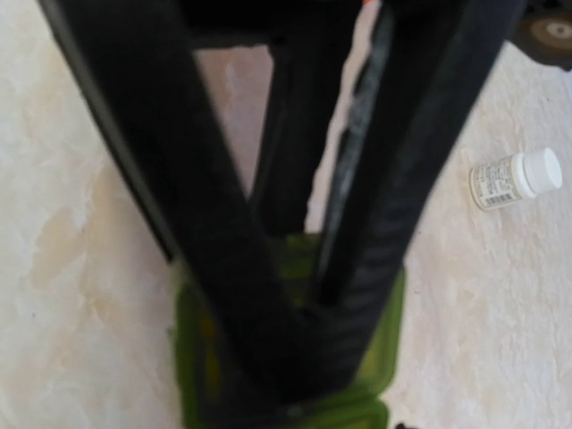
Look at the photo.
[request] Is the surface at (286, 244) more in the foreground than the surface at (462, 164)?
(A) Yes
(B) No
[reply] A
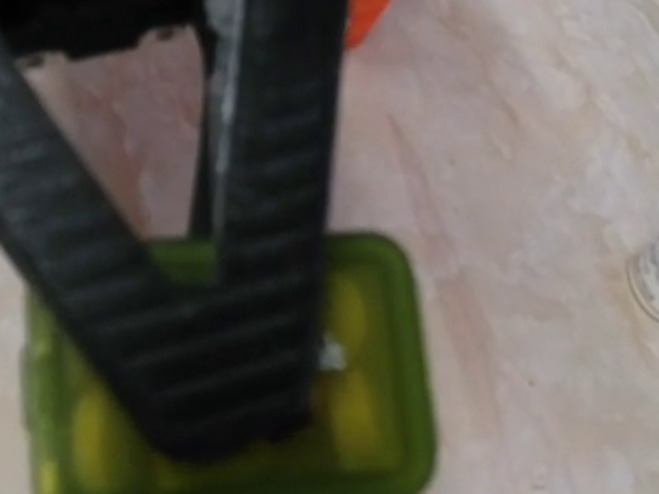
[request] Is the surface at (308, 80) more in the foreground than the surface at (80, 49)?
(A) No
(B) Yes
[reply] B
